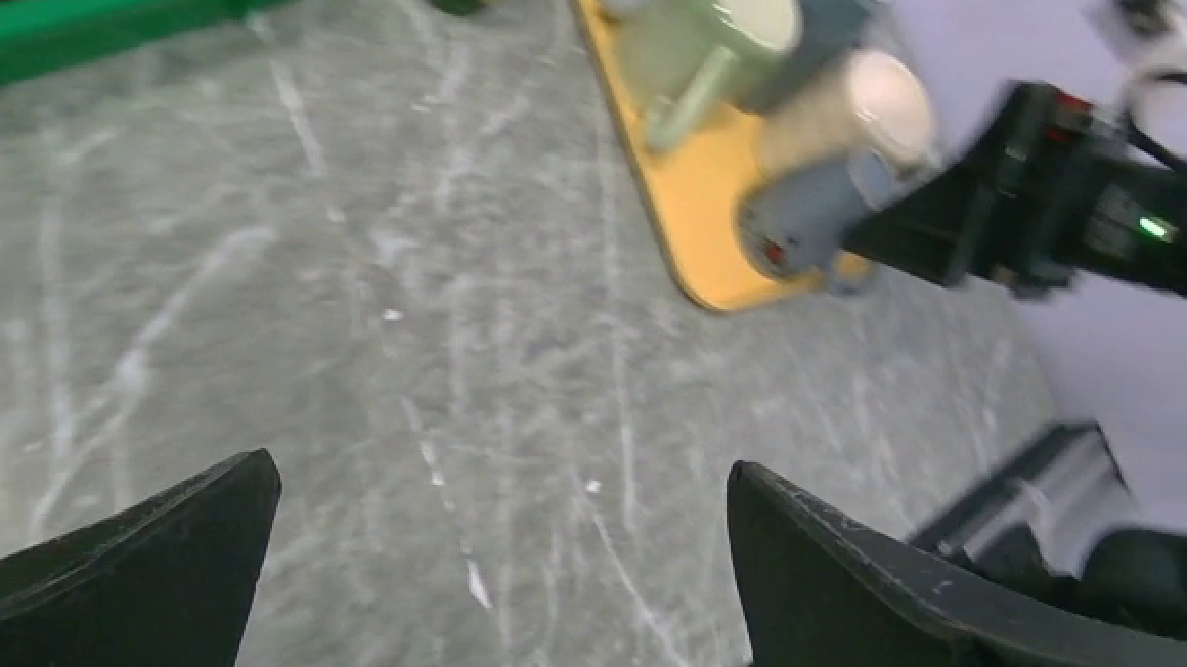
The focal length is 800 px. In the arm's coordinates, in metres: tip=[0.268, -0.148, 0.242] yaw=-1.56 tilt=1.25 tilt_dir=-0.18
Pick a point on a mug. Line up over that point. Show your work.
Mug: pixel (717, 27)
Where the gripper would land: (240, 563)
Offset right in the image ≈ 0.202 m
Offset up in the image ≈ 0.303 m
Image right, in the arm's axes = (cos(yaw), sin(yaw)) = (cos(-1.56), sin(-1.56)) = (0.011, -1.000)
Image up, in the arm's axes = (-sin(yaw), cos(yaw)) = (1.000, 0.011)
Move = offset right * image right + offset up * image up = 0.202 * (0.011, -1.000) + 0.303 * (1.000, 0.011) = (0.305, -0.199) m
New position = tip + move = (0.268, -0.148) + (0.305, -0.199) = (0.573, -0.347) m
Length of the move = sqrt(0.305^2 + (-0.199)^2) = 0.364 m
Lined up already (within 0.02 m)? 0.364 >= 0.02, so no
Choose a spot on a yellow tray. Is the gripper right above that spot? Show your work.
Yellow tray: pixel (692, 185)
Where the gripper would land: (240, 563)
Offset right in the image ≈ 0.255 m
Offset up in the image ≈ 0.261 m
Image right, in the arm's axes = (cos(yaw), sin(yaw)) = (cos(-1.56), sin(-1.56)) = (0.011, -1.000)
Image up, in the arm's axes = (-sin(yaw), cos(yaw)) = (1.000, 0.011)
Move = offset right * image right + offset up * image up = 0.255 * (0.011, -1.000) + 0.261 * (1.000, 0.011) = (0.264, -0.252) m
New position = tip + move = (0.268, -0.148) + (0.264, -0.252) = (0.532, -0.400) m
Length of the move = sqrt(0.264^2 + (-0.252)^2) = 0.365 m
Lined up (within 0.02 m)? 0.365 >= 0.02, so no
